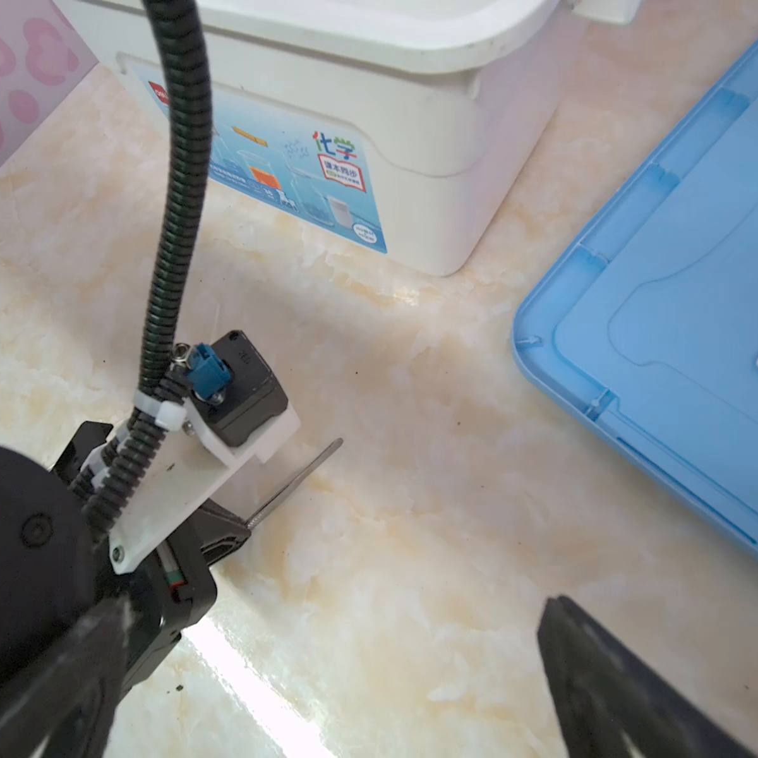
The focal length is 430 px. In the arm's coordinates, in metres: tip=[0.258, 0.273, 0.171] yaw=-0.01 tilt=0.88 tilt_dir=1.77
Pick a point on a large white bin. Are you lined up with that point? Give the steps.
Large white bin: at (383, 106)
Where the gripper would land, going straight down: (397, 588)
Offset right in the image ≈ 0.018 m, ignoring height (the point only appears left of the landing spot because of the viewpoint)
Offset up in the image ≈ 0.183 m
Image right, in the arm's axes = (cos(yaw), sin(yaw)) = (cos(-0.01), sin(-0.01)) = (1.000, -0.010)
Image up, in the arm's axes = (-sin(yaw), cos(yaw)) = (0.010, 1.000)
Move = offset right × image right + offset up × image up = 0.018 × (1.000, -0.010) + 0.183 × (0.010, 1.000) = (0.020, 0.183) m
Target = tip + move = (0.258, 0.273) + (0.020, 0.183) = (0.278, 0.456) m
Distance to move = √(0.020² + 0.183²) = 0.184 m
Lined up (within 0.02 m)? 0.184 ≥ 0.02, so no
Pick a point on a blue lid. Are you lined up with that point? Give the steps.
Blue lid: at (728, 324)
Where the gripper would land, going straight down: (397, 588)
Offset right in the image ≈ 0.197 m
Offset up in the image ≈ 0.129 m
Image right, in the arm's axes = (cos(yaw), sin(yaw)) = (cos(-0.01), sin(-0.01)) = (1.000, -0.010)
Image up, in the arm's axes = (-sin(yaw), cos(yaw)) = (0.010, 1.000)
Move = offset right × image right + offset up × image up = 0.197 × (1.000, -0.010) + 0.129 × (0.010, 1.000) = (0.198, 0.127) m
Target = tip + move = (0.258, 0.273) + (0.198, 0.127) = (0.456, 0.400) m
Distance to move = √(0.198² + 0.127²) = 0.235 m
Lined up (within 0.02 m)? 0.235 ≥ 0.02, so no
